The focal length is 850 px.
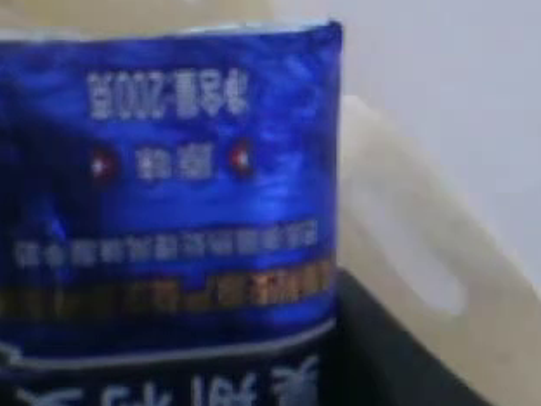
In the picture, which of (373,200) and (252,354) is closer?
(252,354)

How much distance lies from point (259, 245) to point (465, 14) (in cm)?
29.1

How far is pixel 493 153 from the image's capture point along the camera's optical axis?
37.2 cm

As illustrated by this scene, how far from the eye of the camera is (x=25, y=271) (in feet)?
0.269

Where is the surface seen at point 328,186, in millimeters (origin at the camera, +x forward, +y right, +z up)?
(91, 6, 2)

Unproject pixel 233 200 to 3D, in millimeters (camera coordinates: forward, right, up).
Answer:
(84, -4, 0)

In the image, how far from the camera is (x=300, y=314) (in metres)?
0.091

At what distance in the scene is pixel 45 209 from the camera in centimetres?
8.1

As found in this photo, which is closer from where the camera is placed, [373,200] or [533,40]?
[533,40]

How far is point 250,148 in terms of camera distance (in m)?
0.084

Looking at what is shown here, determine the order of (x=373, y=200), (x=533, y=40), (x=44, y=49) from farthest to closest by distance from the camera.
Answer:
(x=373, y=200) > (x=533, y=40) > (x=44, y=49)

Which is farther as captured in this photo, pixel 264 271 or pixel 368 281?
pixel 368 281

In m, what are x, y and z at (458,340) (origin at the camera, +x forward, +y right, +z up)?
(0.399, 0.080, -0.059)

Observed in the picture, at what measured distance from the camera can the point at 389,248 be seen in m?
0.414

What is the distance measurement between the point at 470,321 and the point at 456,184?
6.0 cm

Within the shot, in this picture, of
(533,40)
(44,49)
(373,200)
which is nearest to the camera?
(44,49)

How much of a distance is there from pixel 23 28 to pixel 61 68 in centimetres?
43.4

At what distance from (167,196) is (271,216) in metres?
0.011

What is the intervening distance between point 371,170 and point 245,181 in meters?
0.312

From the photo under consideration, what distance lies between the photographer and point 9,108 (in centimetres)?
7.8

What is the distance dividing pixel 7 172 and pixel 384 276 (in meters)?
0.346

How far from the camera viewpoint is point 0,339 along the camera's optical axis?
84mm

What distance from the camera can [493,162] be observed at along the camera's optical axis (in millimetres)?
374
